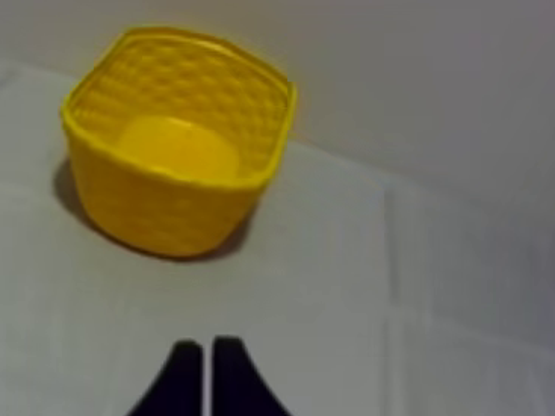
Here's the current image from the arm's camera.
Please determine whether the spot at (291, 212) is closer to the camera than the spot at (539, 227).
Yes.
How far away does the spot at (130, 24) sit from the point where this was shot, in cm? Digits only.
59.7
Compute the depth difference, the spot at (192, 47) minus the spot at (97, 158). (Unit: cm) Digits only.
16.7
